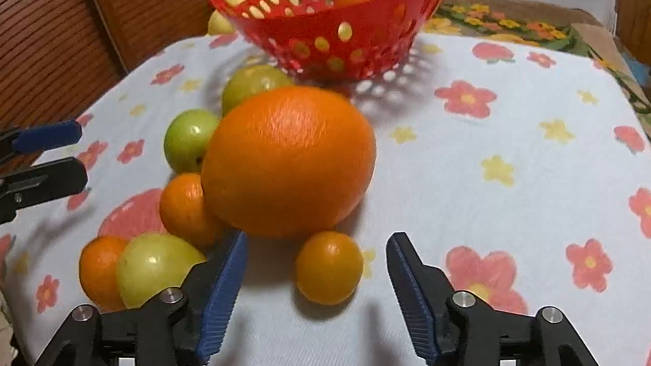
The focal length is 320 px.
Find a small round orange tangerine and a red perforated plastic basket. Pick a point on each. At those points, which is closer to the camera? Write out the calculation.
Small round orange tangerine: pixel (329, 265), depth ~ 13.2 cm
Red perforated plastic basket: pixel (376, 39), depth ~ 23.0 cm
Comparison: 13.2 < 23.0
Closer: small round orange tangerine
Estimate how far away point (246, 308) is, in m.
0.15
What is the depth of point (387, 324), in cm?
13.2
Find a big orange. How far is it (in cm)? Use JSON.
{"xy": [288, 163], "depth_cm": 12.9}
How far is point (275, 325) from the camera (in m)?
0.14
